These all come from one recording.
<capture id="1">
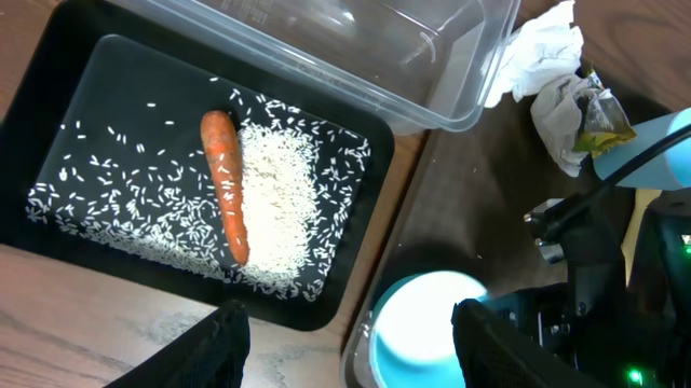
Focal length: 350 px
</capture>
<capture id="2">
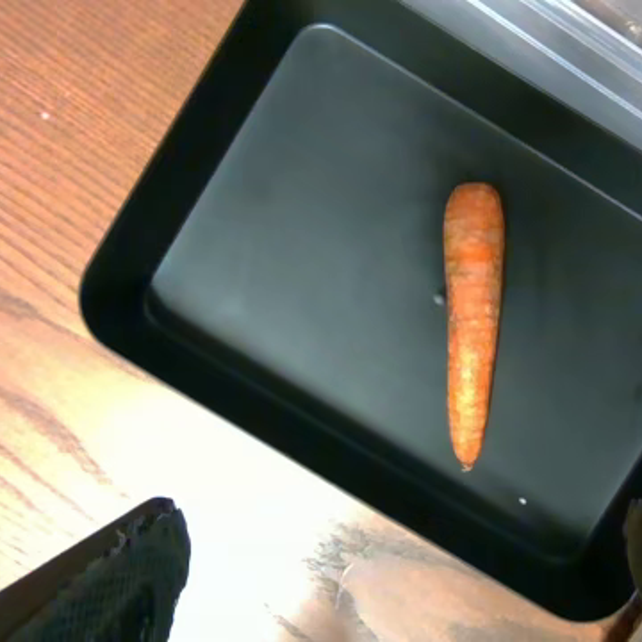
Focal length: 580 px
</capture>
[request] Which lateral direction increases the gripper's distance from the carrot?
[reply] left
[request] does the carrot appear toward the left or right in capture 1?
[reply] left
